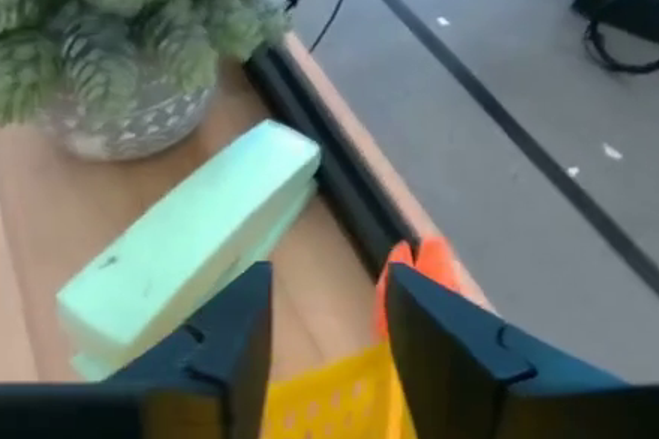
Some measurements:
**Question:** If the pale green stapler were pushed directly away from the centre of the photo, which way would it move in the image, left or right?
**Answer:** left

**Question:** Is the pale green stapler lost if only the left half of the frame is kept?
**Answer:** no

